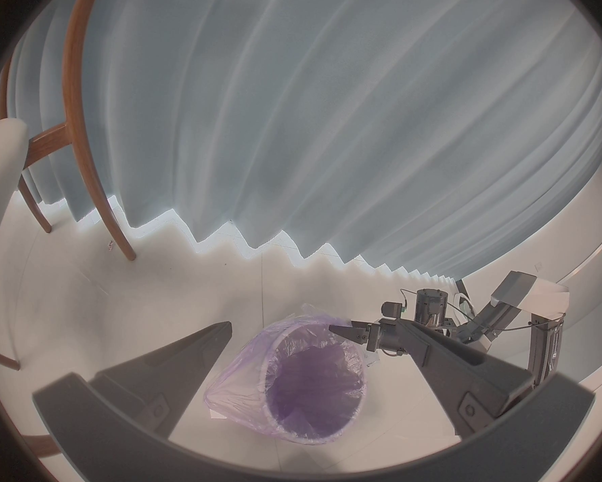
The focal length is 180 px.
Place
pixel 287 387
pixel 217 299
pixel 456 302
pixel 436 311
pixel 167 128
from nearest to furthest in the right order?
1. pixel 436 311
2. pixel 167 128
3. pixel 287 387
4. pixel 217 299
5. pixel 456 302

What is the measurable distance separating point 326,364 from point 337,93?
1.711ft

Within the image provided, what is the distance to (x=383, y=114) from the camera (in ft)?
1.045

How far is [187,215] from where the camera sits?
43.3 centimetres

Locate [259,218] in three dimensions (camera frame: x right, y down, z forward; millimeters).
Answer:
(-114, -62, 470)

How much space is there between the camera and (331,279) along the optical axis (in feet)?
2.336

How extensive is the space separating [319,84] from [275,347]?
17.46 inches

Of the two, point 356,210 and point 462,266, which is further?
point 462,266

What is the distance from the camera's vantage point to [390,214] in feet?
1.837

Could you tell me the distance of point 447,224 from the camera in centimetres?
56.4

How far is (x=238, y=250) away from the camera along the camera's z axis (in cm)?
57.0

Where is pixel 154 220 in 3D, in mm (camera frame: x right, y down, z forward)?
(-461, -61, 454)

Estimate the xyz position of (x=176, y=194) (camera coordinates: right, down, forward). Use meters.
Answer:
(-0.353, -0.128, 0.424)

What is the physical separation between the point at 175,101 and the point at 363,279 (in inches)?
36.41

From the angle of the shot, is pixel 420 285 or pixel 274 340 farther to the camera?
pixel 420 285

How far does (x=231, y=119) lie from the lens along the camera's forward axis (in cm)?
23.4

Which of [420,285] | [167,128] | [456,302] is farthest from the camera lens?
[456,302]

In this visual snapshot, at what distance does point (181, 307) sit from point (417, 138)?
2.299ft

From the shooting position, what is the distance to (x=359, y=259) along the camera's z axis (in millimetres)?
879

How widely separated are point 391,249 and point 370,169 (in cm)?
47.4

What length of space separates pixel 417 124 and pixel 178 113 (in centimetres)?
51.5

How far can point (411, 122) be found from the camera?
11.60 inches

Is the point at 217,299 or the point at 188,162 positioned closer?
the point at 188,162
